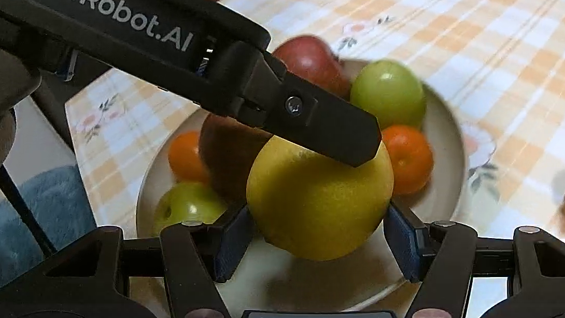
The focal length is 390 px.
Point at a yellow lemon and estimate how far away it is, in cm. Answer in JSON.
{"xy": [317, 207], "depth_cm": 11.8}
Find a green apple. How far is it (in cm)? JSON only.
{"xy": [386, 90], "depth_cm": 21.5}
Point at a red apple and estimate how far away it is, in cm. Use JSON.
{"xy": [309, 57], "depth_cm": 23.1}
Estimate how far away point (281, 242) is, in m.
0.125
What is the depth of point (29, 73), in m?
0.094
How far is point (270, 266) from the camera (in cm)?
19.3
